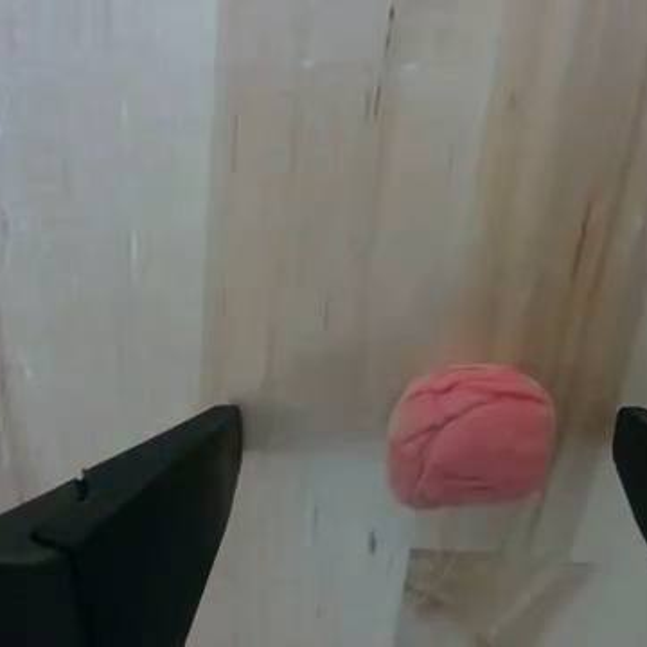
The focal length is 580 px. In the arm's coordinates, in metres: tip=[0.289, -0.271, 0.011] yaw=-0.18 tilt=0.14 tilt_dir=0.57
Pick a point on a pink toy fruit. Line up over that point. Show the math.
Pink toy fruit: at (471, 437)
Where the gripper would land: (423, 413)
Error right in the image ≈ 0.009 m
Error up in the image ≈ -0.005 m
Image right, in the arm's axes = (cos(yaw), sin(yaw)) = (cos(-0.18), sin(-0.18)) = (0.984, -0.179)
Image up, in the arm's axes = (-sin(yaw), cos(yaw)) = (0.179, 0.984)
Move = error right × image right + error up × image up = 0.009 × (0.984, -0.179) + (-0.005) × (0.179, 0.984) = (0.008, -0.007) m
Target = tip + move = (0.289, -0.271) + (0.008, -0.007) = (0.297, -0.278) m
Distance to move = √(0.008² + (-0.007)²) = 0.011 m
Already lined up (within 0.02 m)? 0.011 < 0.02, so yes
